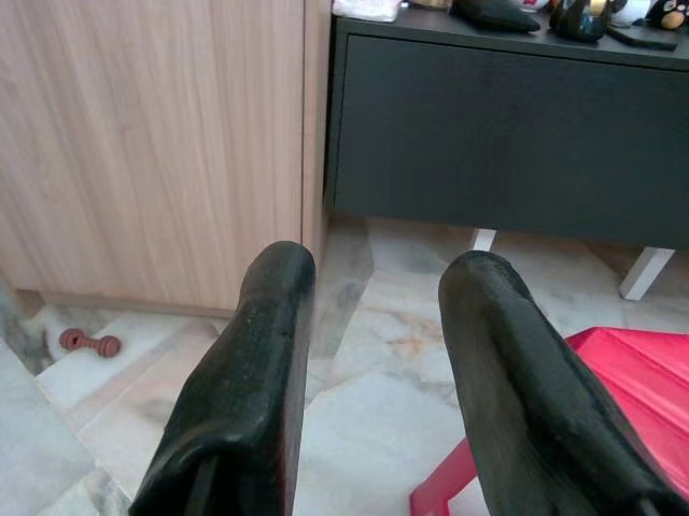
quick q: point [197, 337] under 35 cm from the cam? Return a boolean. False
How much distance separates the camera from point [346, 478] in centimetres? 67 cm.
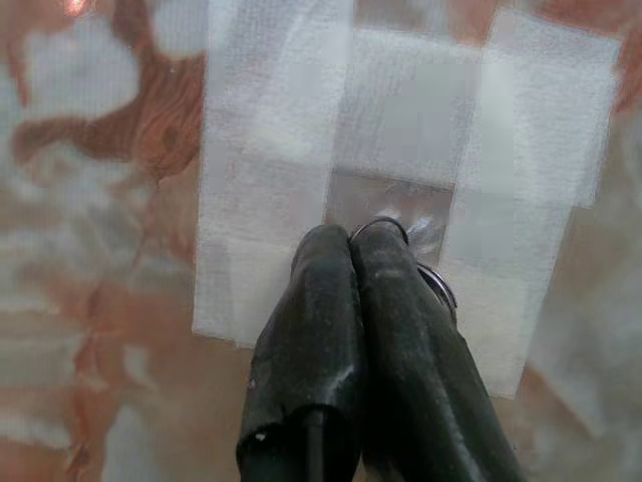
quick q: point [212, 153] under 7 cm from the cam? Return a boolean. False
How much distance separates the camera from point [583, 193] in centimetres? 11 cm.
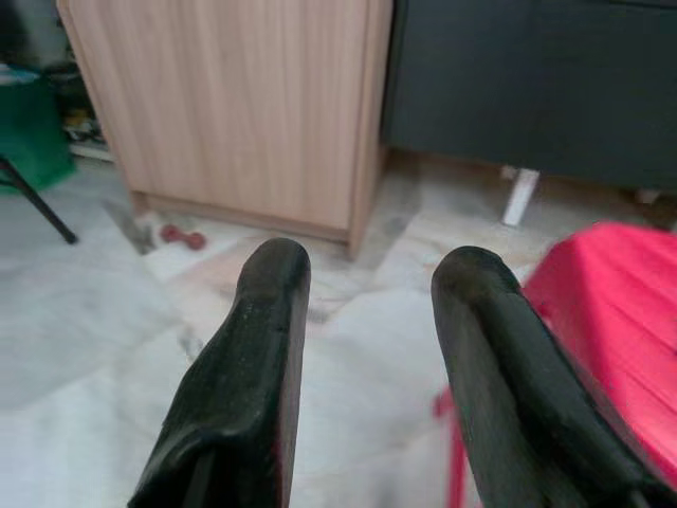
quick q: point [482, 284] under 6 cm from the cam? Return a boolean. False
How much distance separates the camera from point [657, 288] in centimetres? 34 cm.
